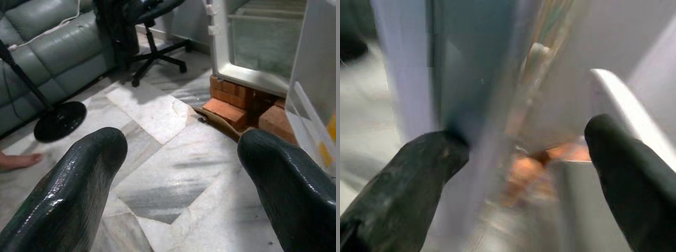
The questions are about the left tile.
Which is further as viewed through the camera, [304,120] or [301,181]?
[304,120]

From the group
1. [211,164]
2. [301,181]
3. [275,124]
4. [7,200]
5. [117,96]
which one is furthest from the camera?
[117,96]

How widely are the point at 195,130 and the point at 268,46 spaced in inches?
19.58

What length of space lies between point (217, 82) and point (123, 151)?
100.4cm

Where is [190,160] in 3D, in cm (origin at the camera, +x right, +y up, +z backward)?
(9.1, -15.7, -97.1)

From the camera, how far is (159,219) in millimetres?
821

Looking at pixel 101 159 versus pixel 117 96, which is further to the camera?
pixel 117 96

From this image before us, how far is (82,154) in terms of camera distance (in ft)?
0.228

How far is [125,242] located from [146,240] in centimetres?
8.2

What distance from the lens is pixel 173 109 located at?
1.248m

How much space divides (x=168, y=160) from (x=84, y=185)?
949mm

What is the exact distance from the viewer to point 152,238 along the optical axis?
0.782m

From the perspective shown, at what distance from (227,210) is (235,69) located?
0.609 metres

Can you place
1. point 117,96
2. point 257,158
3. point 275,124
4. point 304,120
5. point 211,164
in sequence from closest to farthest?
point 257,158
point 304,120
point 275,124
point 211,164
point 117,96

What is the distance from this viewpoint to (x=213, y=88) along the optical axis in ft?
3.571

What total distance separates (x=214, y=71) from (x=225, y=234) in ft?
2.228

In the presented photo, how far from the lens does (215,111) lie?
3.497 ft

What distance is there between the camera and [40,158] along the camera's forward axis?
1242 millimetres

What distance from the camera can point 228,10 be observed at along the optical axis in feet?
2.819

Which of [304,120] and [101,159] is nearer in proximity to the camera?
[101,159]

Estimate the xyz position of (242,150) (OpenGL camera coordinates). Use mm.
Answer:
(32, -11, -94)

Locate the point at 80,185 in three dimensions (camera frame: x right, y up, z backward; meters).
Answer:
(-0.026, -0.017, -0.061)

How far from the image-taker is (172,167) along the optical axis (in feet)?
3.177
